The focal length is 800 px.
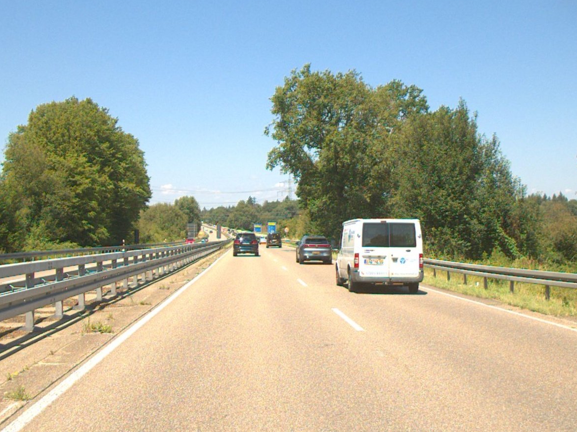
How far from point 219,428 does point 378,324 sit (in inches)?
325

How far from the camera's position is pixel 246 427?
6.46 metres

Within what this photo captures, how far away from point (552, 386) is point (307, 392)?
261 centimetres

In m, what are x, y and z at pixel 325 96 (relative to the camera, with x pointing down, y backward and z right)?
(-10.43, -72.97, 3.34)

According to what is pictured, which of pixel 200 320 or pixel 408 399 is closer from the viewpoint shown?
pixel 408 399

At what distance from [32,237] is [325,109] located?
28.1 metres

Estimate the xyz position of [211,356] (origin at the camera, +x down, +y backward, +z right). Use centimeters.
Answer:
(172, -1019, -98)

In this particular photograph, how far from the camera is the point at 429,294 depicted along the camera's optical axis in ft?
74.1

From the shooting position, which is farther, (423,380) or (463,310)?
(463,310)

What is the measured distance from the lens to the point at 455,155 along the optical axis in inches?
1760

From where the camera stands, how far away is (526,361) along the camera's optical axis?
33.3 ft

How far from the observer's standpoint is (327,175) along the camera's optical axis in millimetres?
77331

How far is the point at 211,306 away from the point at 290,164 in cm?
6123

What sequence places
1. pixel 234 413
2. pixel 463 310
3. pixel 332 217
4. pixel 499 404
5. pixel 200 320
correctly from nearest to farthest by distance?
pixel 234 413 → pixel 499 404 → pixel 200 320 → pixel 463 310 → pixel 332 217

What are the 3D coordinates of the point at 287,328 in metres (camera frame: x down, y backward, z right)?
(1.83, -13.62, -0.02)

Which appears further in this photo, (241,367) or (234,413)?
(241,367)

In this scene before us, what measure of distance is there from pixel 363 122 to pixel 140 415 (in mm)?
69143

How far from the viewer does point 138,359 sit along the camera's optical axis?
997 cm

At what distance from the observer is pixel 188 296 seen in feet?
69.4

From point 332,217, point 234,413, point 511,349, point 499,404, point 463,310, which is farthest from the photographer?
point 332,217

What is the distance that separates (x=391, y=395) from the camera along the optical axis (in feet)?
25.7

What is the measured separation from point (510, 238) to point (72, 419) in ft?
129

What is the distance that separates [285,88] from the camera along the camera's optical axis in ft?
258
